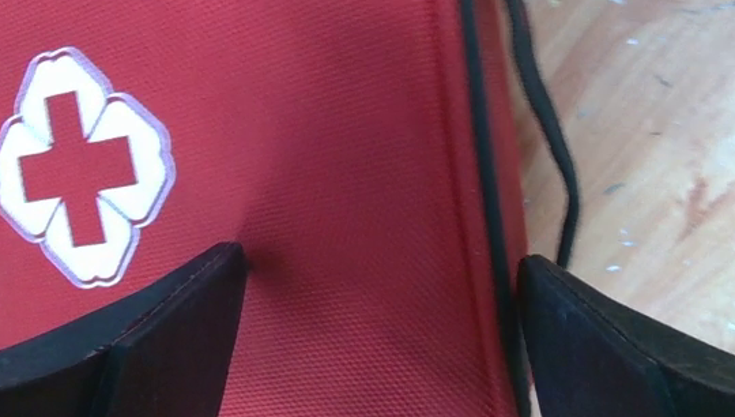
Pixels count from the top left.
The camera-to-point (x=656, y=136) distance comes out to 0.205 m.
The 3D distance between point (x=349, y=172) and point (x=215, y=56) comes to 0.047 m.
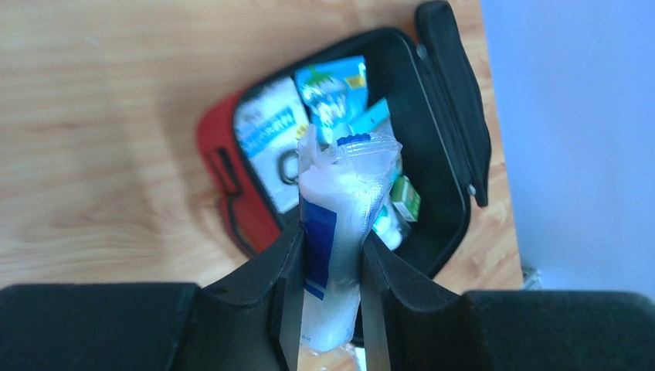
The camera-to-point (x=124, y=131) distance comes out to 0.260 m.
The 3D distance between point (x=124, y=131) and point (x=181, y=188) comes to 0.062 m.
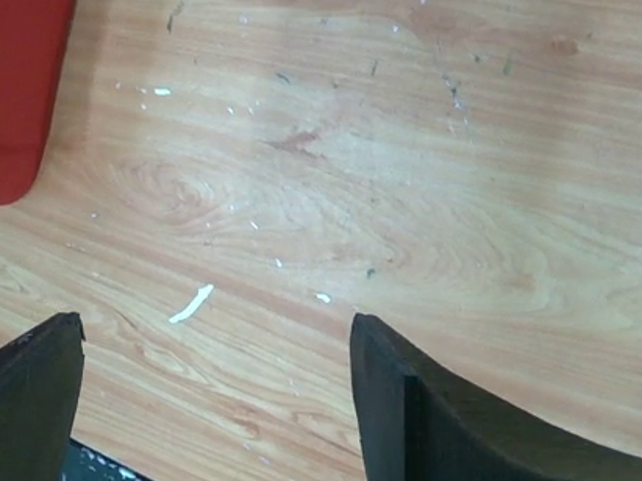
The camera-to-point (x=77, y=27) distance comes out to 0.330 m.
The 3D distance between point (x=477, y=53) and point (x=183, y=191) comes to 0.148 m.
